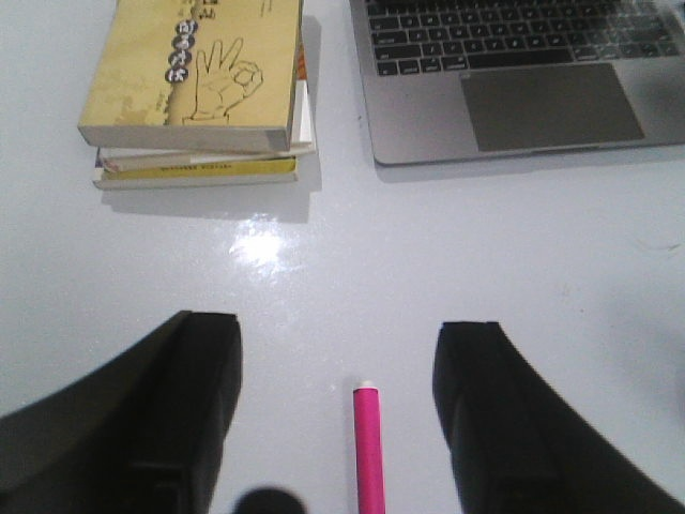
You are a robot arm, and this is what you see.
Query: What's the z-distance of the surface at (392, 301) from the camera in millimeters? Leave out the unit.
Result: 368
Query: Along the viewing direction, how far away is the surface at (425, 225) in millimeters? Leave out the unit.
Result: 395
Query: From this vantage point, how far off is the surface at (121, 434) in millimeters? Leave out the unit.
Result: 76
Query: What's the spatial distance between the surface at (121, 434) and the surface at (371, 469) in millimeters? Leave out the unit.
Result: 262
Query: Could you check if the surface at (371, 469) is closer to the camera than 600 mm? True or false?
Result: true
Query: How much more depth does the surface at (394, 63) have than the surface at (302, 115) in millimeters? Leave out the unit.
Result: 60
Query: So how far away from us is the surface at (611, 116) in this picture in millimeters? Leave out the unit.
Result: 432
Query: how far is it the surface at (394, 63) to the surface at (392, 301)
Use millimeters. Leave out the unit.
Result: 215
